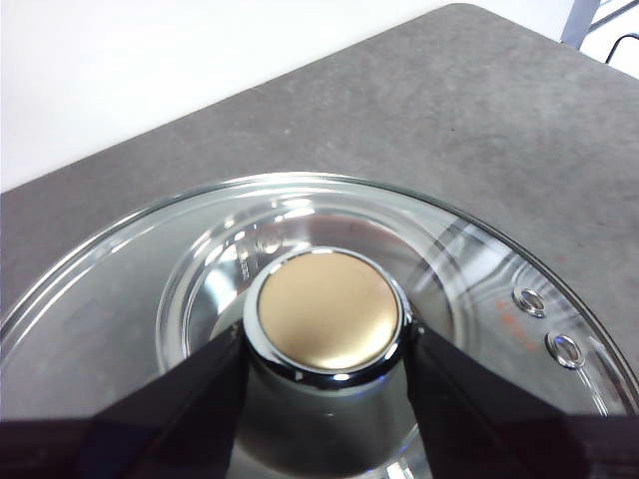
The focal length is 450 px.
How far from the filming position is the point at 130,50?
1.972ft

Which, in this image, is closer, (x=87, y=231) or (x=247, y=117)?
(x=87, y=231)

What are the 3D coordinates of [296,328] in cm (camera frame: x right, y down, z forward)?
(-0.7, 2.2, 11.0)

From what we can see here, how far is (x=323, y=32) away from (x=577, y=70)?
1.486 feet

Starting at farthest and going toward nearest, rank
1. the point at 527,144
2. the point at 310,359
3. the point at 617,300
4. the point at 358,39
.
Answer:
the point at 358,39 > the point at 527,144 > the point at 617,300 > the point at 310,359

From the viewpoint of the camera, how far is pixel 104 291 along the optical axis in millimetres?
187

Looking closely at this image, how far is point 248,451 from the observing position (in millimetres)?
121

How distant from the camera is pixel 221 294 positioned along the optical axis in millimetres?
193

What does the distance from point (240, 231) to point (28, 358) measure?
94 millimetres

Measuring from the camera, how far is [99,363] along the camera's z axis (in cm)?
17.8

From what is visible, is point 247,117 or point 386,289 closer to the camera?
point 386,289

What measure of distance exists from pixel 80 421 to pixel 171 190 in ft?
1.92

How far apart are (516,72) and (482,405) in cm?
84.5

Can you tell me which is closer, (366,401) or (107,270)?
(366,401)

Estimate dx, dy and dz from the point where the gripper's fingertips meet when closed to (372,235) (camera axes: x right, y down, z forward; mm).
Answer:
(21, -29, 73)

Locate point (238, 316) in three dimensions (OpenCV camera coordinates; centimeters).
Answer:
(-3.0, 2.6, 15.4)

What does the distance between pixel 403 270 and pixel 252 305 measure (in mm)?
100

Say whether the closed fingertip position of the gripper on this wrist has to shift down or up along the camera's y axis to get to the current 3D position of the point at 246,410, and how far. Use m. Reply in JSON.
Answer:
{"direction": "down", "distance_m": 0.018}

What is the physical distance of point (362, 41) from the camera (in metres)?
0.86

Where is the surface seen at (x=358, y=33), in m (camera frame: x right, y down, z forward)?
(0.061, -0.388, 0.855)

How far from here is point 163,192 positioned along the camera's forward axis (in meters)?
0.61

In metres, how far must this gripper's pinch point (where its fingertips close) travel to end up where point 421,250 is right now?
0.09

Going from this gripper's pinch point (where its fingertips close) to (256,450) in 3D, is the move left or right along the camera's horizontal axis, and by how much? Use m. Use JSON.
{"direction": "left", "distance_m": 0.019}

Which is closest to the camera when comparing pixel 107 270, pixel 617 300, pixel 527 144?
pixel 107 270

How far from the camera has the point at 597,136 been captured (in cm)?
68.8

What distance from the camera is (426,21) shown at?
91.3cm
